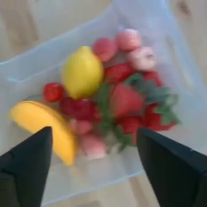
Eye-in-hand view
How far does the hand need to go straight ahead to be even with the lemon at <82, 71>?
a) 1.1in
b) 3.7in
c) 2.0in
b) 3.7in
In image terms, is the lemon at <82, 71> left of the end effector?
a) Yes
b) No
a) Yes
